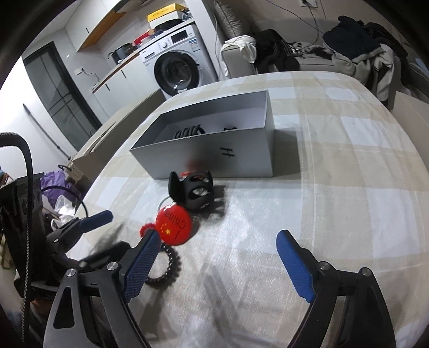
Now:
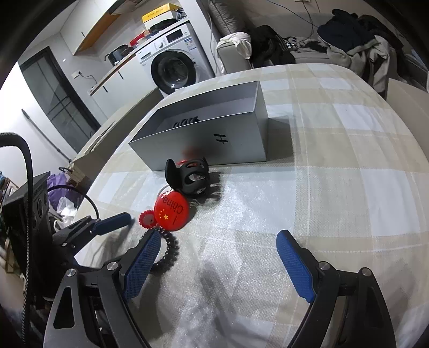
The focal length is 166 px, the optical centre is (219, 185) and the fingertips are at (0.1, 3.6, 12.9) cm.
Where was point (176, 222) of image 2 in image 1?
[178, 237]
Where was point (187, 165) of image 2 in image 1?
[190, 178]
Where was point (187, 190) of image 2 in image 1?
[190, 206]
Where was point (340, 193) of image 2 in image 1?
[345, 213]
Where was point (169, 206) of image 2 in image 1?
[172, 220]
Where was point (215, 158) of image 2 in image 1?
[220, 171]
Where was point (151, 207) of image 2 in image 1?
[152, 220]
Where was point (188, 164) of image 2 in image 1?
[192, 177]
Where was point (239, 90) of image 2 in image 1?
[247, 99]
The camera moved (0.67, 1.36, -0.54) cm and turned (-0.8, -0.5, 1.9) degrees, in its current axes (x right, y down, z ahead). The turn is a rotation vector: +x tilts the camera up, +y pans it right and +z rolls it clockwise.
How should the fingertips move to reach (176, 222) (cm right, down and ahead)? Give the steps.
In image 1: (178, 237)
Lens distortion: too large to triangulate
Depth by eye ≈ 16.5 cm
Right of the camera ≈ -4.5 cm
Down from the camera ≈ 3.8 cm
Offset = (right, down, depth) - fingertips = (-4.5, 3.8, 16.5) - (0.1, 3.6, 12.9) = (-4.6, 0.2, 3.6) cm
Would closing now pinch that exact spot? no
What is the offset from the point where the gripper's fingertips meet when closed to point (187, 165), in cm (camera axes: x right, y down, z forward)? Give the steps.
In image 1: (190, 178)
Lens distortion: small
Corrected for the turn = (190, 178) rotated by (0.8, 0.5, -1.9) degrees = (191, 177)
Parallax in y = 177 - 165 = 12 px
Pixels from centre = 177 - 185 = -8 px
Depth = (focal length × move down - pixels from centre × move ahead) / parallax = (166 × 1.36 - (-8) × (-0.54)) / 12 = (225.76 - 4.32) / 12 = 221.44 / 12 = 18.5 cm
Right of the camera ≈ -3.7 cm
Down from the camera ≈ -2.4 cm
Offset = (right, down, depth) - fingertips = (-3.7, -2.4, 18.5) - (0.1, 3.6, 12.9) = (-3.8, -6.0, 5.6) cm
Would closing now pinch that exact spot? no
